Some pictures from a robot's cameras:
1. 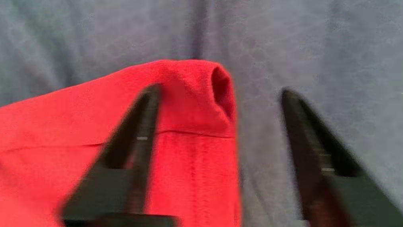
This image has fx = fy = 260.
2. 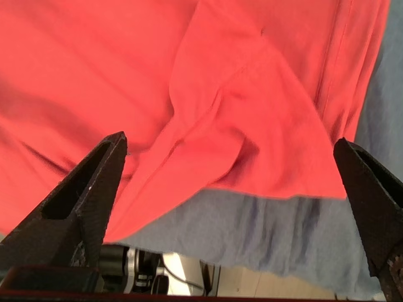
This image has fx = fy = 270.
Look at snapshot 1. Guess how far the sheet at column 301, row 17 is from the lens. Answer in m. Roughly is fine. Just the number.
0.13
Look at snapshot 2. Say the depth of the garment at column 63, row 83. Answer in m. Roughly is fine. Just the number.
0.18
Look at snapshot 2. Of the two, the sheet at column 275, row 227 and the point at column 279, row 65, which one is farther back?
sheet at column 275, row 227
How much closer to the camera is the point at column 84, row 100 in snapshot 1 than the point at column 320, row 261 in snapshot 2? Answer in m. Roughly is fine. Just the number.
0.09
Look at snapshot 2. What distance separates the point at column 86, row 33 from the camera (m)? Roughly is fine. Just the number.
0.17
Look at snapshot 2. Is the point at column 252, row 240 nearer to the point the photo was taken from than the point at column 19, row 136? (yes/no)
No
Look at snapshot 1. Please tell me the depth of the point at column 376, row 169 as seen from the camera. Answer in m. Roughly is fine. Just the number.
0.14
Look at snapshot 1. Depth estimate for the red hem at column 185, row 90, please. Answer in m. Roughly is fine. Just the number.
0.12
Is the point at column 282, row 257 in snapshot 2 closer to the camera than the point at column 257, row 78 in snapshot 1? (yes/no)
No
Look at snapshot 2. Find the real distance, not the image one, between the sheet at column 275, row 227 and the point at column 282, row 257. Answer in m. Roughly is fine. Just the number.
0.04
